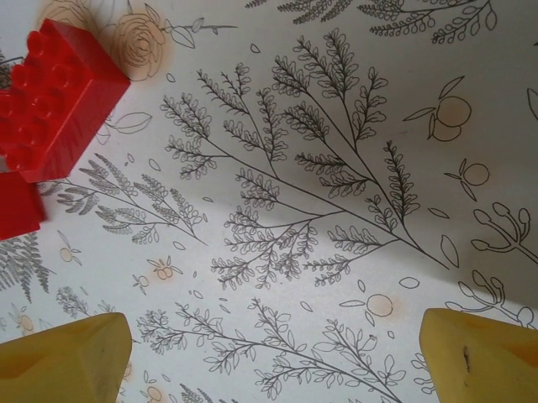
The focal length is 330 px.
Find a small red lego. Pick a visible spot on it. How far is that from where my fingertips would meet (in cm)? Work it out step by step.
Where the fingertips would meet: pixel (275, 326), depth: about 9.3 cm
Small red lego: pixel (68, 86), depth: about 12.3 cm
Forward = object depth - fingertip depth = 12.3 - 9.3 = 3.0 cm
Right of the fingertips: about -7.8 cm
Down from the fingertips: about -7.9 cm
Total distance = sqrt(forward^2 + right^2 + down^2) = sqrt(3.0^2 + (-7.8)^2 + (-7.9)^2) = 11.5 cm
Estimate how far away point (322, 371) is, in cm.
13.2
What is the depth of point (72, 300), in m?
0.181
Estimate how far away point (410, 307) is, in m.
0.115
